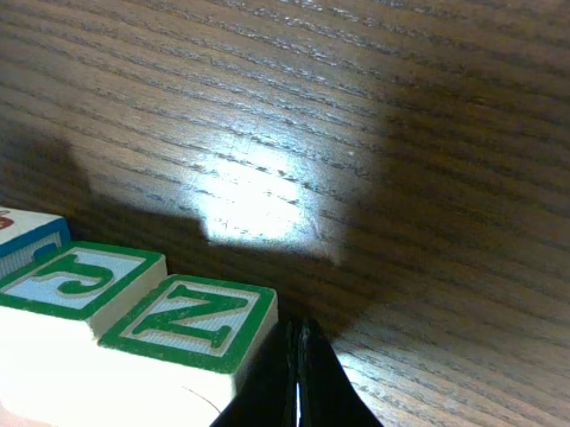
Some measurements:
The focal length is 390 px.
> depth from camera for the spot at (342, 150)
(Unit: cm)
That's 7.7 cm.
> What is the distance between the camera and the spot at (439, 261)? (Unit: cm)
8.0 cm.
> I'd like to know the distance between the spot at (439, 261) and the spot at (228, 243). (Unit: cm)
About 4.7 cm apart.
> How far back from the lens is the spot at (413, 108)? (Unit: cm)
Estimated at 7.1 cm.
